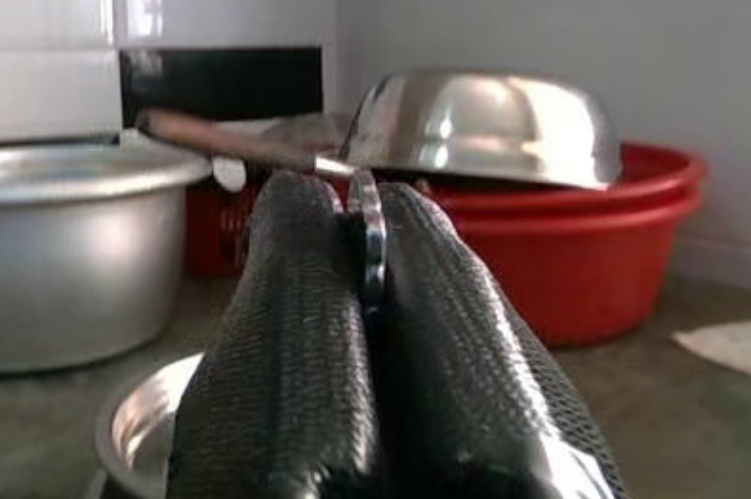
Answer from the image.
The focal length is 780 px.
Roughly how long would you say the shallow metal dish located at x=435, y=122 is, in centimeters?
close to 18 centimeters
